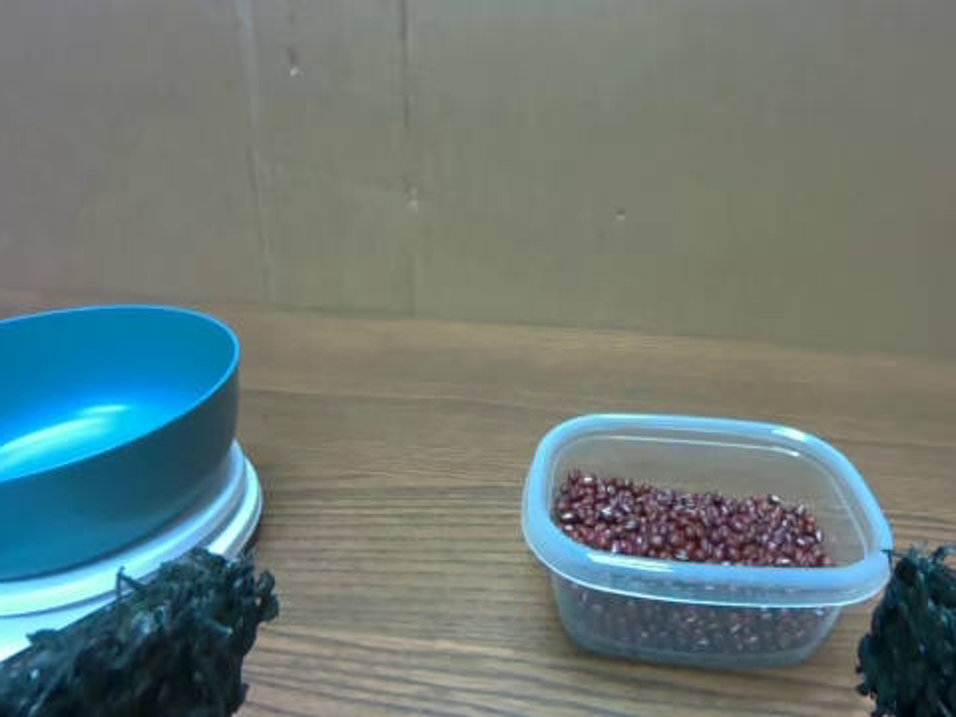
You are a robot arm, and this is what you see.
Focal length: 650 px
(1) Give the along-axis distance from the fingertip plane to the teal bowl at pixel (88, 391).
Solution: 25.0 cm along the approach axis.
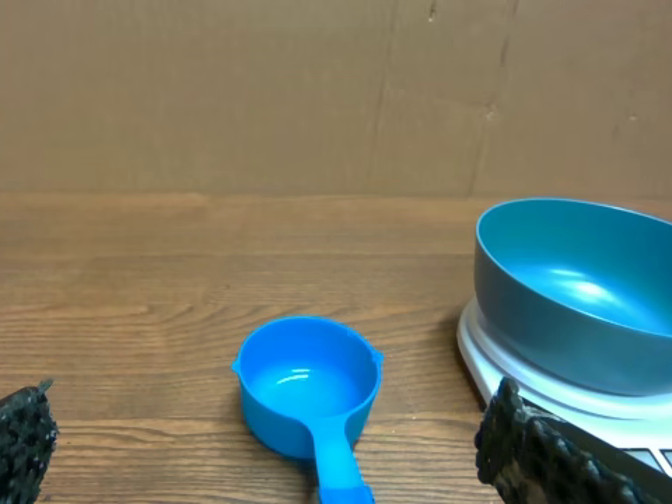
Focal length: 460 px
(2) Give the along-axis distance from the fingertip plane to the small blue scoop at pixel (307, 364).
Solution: 18.2 cm along the approach axis.
